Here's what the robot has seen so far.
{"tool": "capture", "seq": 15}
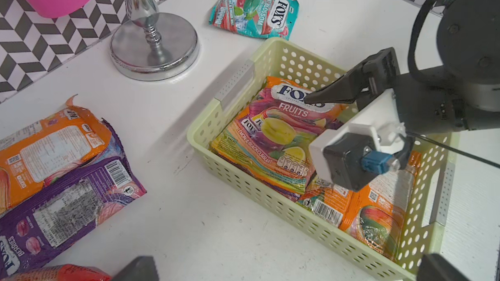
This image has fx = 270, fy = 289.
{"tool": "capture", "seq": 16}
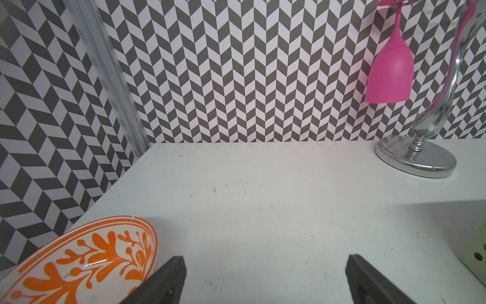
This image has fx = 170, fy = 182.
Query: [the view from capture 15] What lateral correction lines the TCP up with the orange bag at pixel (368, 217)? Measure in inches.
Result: Right by 4.6 inches.
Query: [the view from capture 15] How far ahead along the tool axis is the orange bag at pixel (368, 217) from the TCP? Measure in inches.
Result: 7.2 inches.
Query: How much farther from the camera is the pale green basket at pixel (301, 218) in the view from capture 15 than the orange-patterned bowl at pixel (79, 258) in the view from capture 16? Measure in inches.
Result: 4.8 inches.
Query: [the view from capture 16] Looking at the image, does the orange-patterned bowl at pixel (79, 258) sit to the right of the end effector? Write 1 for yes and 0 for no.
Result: 0
